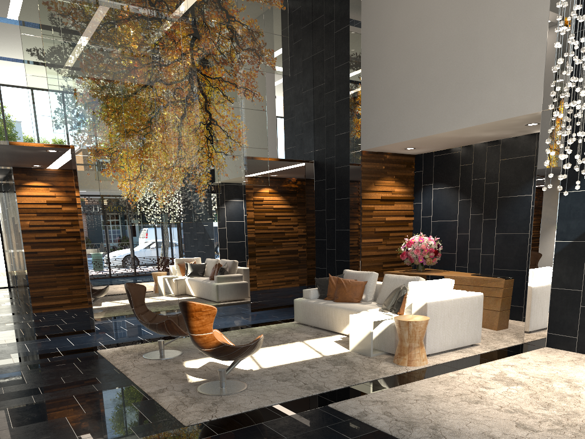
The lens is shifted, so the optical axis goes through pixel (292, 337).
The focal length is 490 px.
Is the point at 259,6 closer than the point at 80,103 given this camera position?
No

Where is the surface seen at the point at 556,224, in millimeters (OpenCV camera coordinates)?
(3120, -1343, 5829)

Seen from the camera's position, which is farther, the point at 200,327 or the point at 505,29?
the point at 505,29

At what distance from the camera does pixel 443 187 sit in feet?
28.4

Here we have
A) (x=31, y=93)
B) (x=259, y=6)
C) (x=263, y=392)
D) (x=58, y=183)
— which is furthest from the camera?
(x=58, y=183)

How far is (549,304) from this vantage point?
6.04m

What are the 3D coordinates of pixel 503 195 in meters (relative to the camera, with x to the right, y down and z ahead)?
(3.31, -2.23, 7.74)

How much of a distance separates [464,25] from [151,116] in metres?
4.36

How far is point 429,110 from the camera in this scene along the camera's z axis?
23.3ft

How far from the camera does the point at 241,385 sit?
16.1 feet

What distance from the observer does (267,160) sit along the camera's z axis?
26.2 ft

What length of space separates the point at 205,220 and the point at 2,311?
552 cm

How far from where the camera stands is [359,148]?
8453mm

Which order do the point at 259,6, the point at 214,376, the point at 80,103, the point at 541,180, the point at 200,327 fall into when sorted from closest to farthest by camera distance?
the point at 200,327 → the point at 214,376 → the point at 541,180 → the point at 80,103 → the point at 259,6

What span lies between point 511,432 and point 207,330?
2.62 meters

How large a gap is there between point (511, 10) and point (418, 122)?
1747 millimetres

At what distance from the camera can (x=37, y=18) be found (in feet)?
22.1

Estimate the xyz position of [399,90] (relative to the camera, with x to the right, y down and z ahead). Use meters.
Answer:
(1.64, -3.79, 7.53)

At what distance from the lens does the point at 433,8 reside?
683cm

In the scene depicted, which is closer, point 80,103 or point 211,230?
point 80,103

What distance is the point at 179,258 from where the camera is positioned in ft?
27.5

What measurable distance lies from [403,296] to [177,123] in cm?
408

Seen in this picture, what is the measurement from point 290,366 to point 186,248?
3.85 meters
